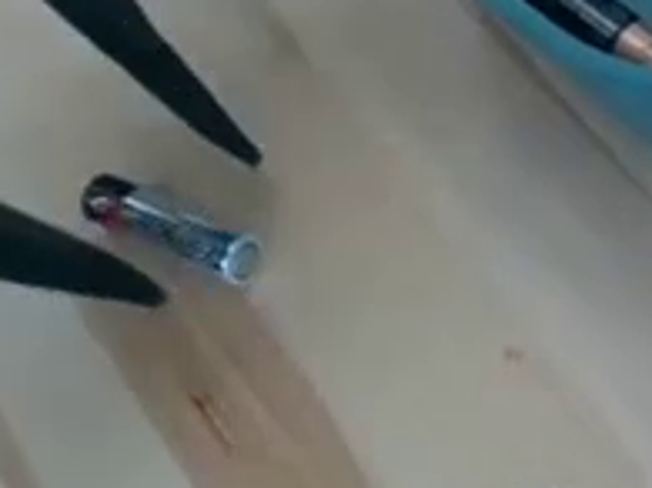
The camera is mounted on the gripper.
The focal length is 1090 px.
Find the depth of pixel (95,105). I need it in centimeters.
33.4 cm
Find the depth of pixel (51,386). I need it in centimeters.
31.2 cm
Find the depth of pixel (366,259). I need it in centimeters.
28.1 cm
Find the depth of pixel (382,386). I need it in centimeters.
26.9 cm
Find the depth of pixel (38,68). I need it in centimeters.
34.7 cm
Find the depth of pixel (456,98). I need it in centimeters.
28.4 cm
